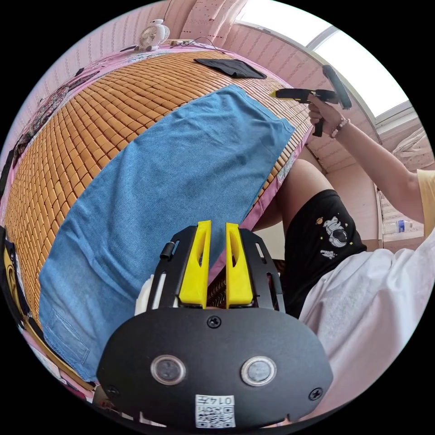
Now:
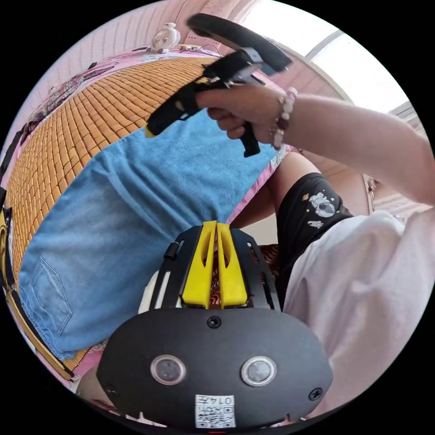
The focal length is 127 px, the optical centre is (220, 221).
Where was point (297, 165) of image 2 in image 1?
[309, 179]
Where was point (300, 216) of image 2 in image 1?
[313, 243]
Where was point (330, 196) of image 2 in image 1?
[344, 221]
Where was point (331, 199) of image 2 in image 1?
[345, 225]
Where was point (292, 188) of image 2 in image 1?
[304, 207]
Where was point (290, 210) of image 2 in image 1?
[303, 234]
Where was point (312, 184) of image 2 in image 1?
[327, 205]
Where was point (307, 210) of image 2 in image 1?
[321, 237]
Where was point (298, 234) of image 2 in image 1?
[310, 262]
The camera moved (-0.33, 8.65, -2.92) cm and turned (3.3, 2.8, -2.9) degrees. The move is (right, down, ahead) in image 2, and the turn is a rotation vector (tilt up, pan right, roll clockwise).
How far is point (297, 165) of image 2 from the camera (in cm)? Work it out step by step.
Match in image 1: (309, 179)
Lens distortion: too large to triangulate
Estimated depth ≈ 33.9 cm
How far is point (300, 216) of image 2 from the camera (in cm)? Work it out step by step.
Match in image 1: (313, 243)
Lens distortion: too large to triangulate
Estimated depth ≈ 27.3 cm
